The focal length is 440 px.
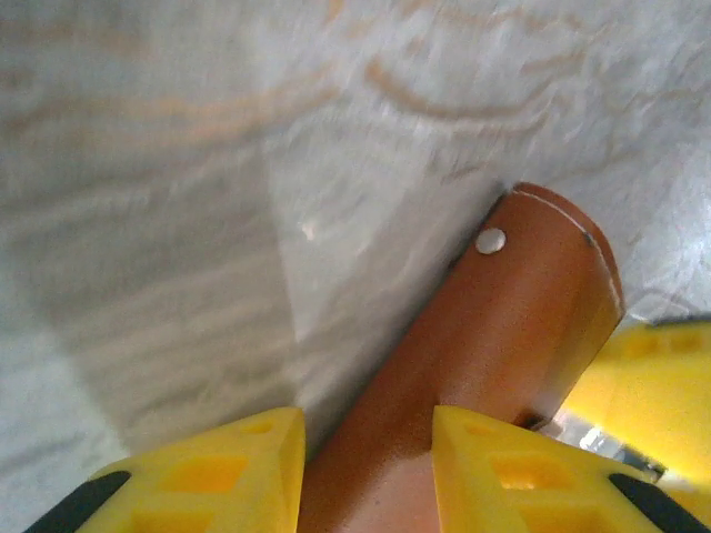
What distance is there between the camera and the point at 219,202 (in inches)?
2.60

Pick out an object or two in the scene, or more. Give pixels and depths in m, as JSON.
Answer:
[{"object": "silver stud", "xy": [489, 240], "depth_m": 0.098}, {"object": "card holder", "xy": [500, 332], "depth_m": 0.095}]

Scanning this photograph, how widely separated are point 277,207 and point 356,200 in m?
0.016

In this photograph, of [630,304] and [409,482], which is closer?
[409,482]

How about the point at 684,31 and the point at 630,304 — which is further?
the point at 630,304

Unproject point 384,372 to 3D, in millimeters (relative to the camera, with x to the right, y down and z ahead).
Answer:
(5, 24, 100)

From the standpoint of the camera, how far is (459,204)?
97 mm

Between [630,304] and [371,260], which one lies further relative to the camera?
[630,304]

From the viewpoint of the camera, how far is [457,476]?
70 mm

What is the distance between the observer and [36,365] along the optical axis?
0.060 m

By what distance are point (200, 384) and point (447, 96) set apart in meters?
0.070

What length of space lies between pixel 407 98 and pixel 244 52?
0.099ft

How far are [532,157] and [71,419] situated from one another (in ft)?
0.351

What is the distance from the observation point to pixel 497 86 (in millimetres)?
89

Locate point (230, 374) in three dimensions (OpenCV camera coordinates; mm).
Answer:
(-24, 20, 80)

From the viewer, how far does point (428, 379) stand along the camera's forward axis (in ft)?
0.309

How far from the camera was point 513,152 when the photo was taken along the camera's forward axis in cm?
10.0

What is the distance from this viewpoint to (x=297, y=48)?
6.3 cm
